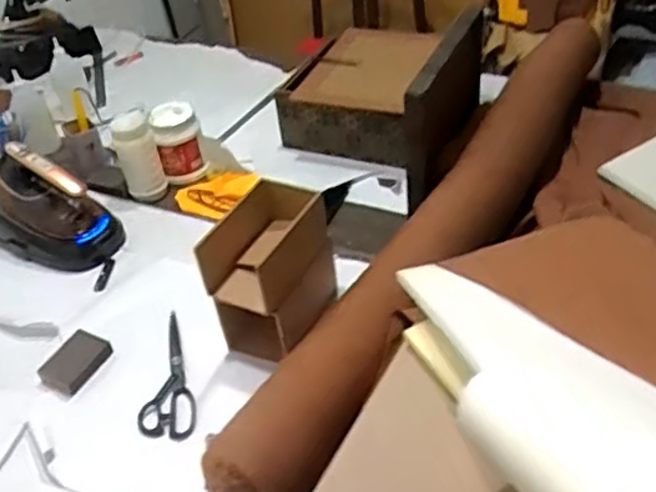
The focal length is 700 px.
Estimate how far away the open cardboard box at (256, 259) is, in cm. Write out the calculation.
Edges: (267, 179), (267, 360)
True size parallel to the image plane ≈ 27.9 cm
Apparent size = 360 − 179 = 181 px
Depth = focal length × true size ÷ apparent size = 700 × 27.9 ÷ 181 = 107.9 cm
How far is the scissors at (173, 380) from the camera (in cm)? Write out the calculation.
Edges: (177, 318), (140, 432)
True size parallel to the image plane ≈ 18.1 cm
Apparent size = √((177 − 140)² + (432 − 318)²) = 120 px
Depth = focal length × true size ÷ apparent size = 700 × 18.1 ÷ 120 = 105.6 cm
